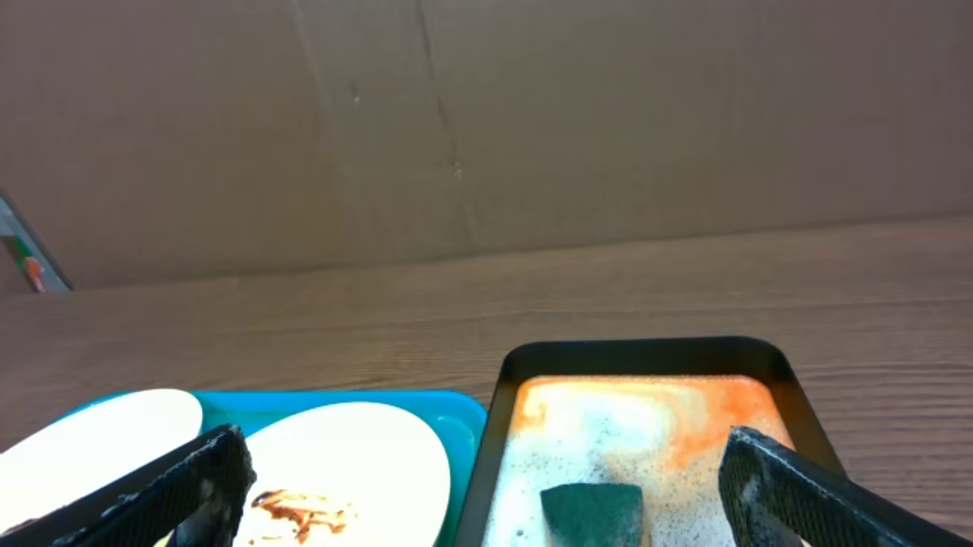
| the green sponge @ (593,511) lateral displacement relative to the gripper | right by 5.6 cm |
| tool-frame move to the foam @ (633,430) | right by 9.8 cm, down by 15.8 cm, forward by 17.9 cm |
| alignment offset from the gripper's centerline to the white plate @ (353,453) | left by 9.5 cm, down by 19.9 cm |
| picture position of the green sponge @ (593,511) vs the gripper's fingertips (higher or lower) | lower |
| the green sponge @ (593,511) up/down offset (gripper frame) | down by 14.4 cm |
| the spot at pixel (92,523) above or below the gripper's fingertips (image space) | below |
